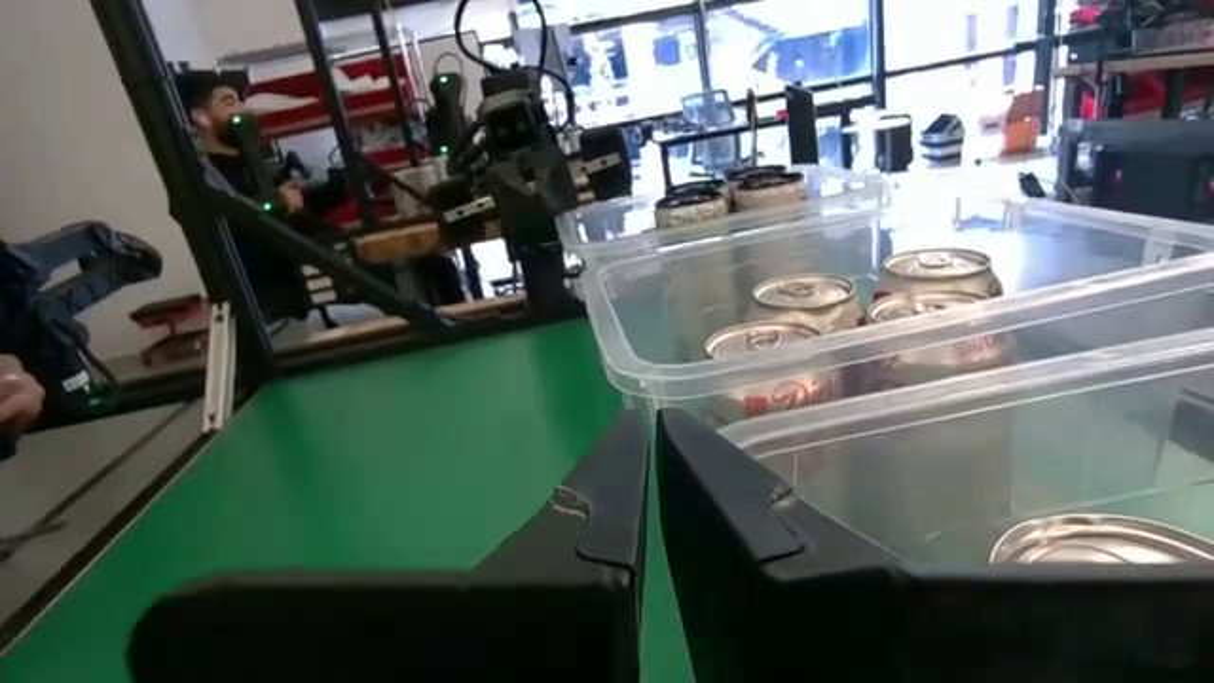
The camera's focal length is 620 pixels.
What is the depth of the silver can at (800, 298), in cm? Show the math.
Physical size: about 5.7 cm
Endpoints: (754, 290), (859, 309)
Size in pixels = sqrt((859 - 754)^2 + (309 - 290)^2) = 107 px
Depth = focal length * physical size / size in pixels = 620 * 5.7 / 107 = 33.0 cm
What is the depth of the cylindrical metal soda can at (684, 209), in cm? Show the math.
Physical size: about 5.3 cm
Endpoints: (655, 214), (726, 202)
Size in pixels = sqrt((726 - 655)^2 + (214 - 202)^2) = 72 px
Depth = focal length * physical size / size in pixels = 620 * 5.3 / 72 = 45.6 cm
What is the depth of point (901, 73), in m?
3.499
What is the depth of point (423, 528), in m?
0.409
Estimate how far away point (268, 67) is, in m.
3.187
